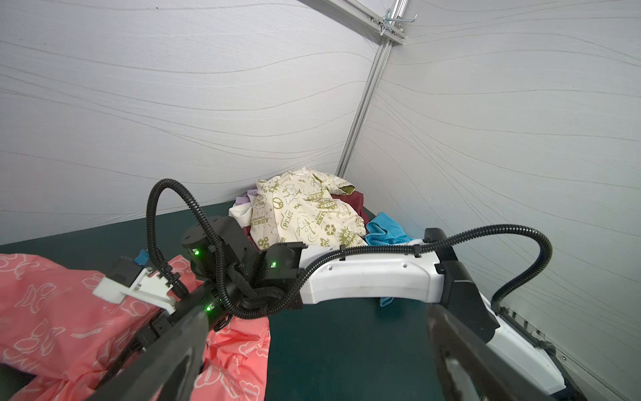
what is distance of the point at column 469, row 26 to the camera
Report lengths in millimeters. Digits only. 619
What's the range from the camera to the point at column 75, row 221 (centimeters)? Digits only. 45.4
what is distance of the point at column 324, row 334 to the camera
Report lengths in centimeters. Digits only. 45.1
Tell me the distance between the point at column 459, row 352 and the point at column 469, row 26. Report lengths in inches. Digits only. 32.2
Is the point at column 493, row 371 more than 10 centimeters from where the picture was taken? No
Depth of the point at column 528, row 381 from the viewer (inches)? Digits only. 2.4
